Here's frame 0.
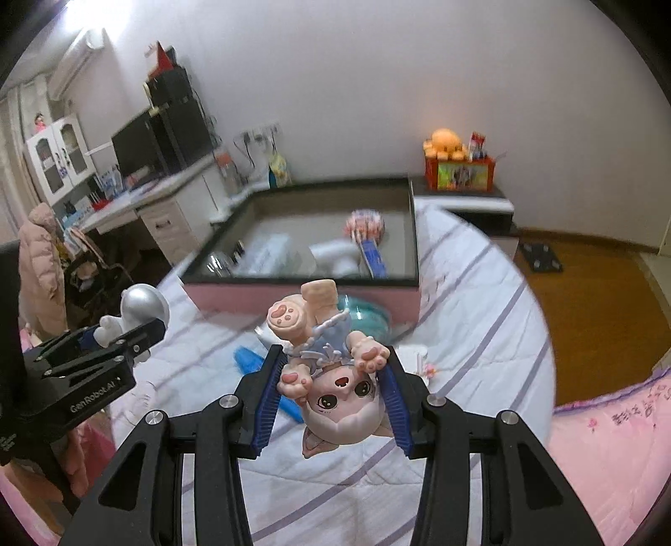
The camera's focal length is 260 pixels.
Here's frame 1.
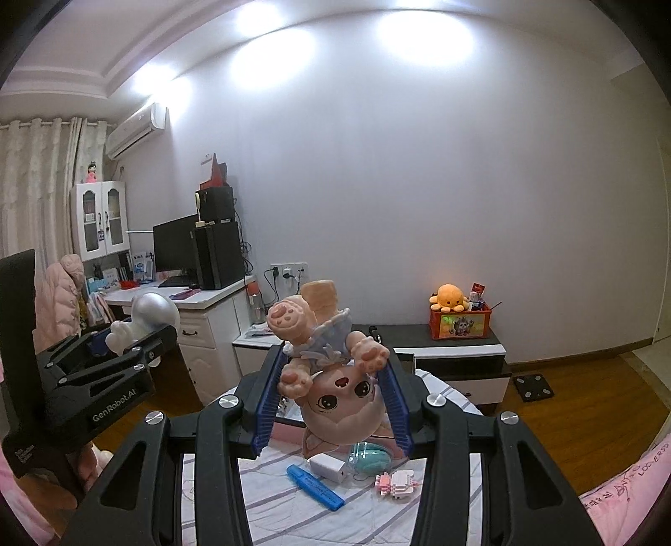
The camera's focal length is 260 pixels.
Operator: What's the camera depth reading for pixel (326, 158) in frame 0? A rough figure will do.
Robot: 126 centimetres
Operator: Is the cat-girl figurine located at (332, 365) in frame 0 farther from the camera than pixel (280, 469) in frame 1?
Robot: no
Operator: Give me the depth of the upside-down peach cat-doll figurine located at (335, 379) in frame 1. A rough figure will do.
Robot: 9 centimetres
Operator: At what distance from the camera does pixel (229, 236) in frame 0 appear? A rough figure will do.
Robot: 38 centimetres
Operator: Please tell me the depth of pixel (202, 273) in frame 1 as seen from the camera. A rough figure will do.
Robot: 135 centimetres
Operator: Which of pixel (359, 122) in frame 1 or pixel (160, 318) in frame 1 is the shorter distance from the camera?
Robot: pixel (160, 318) in frame 1
